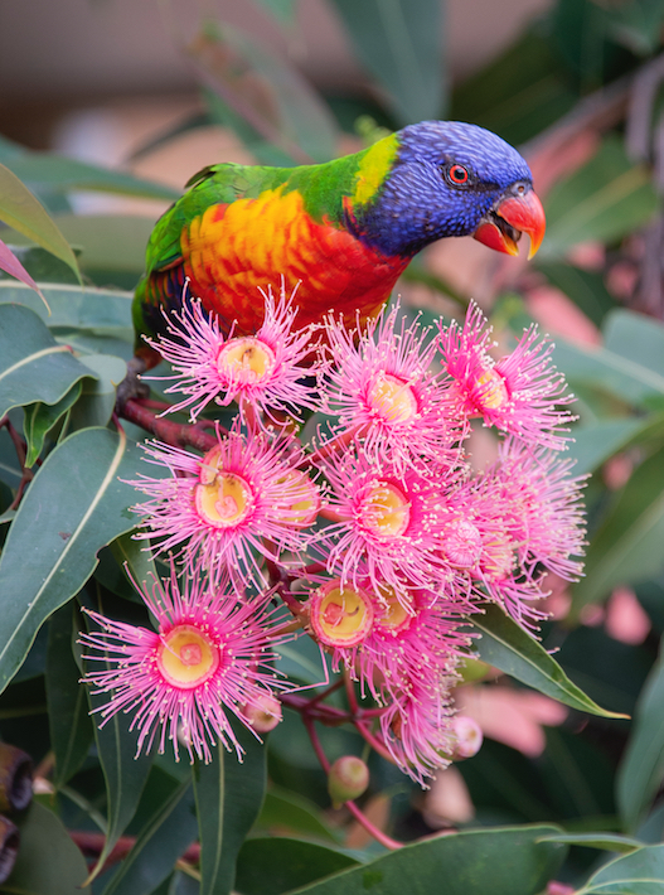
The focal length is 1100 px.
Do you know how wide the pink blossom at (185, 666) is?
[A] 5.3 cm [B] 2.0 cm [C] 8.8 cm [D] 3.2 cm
[A] 5.3 cm
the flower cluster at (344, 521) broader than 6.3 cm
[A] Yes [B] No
[A] Yes
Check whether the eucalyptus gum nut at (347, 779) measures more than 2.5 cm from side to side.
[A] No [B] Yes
[A] No
